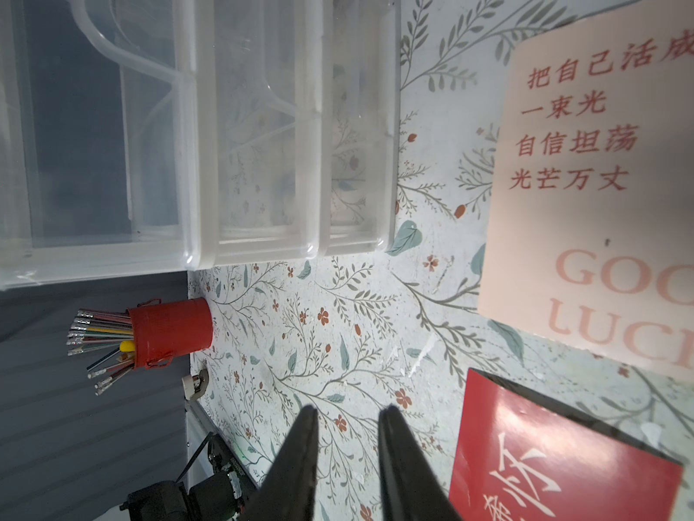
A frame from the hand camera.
Question: Which is closest to the camera between the red postcard at 557,459 and the peach postcard at 624,181?
Answer: The peach postcard

Question: Which is closest to the camera between the surface at 428,400 and the surface at 649,296?
Answer: The surface at 649,296

Question: Which is closest to the camera between the surface at 526,181 and the surface at 256,371?
Answer: The surface at 526,181

Question: Which is closest to the camera between the surface at 558,138 and the surface at 437,450?
Answer: The surface at 558,138

Question: Estimate the distance that separates the surface at 437,450 and the red postcard at 557,459.
Answer: 0.076 m

Question: What distance separates the surface at 609,53 from the camera?
Answer: 0.128 m

Question: The surface at 558,138 is how far from the peach postcard at 624,181?
Answer: 0.034 m

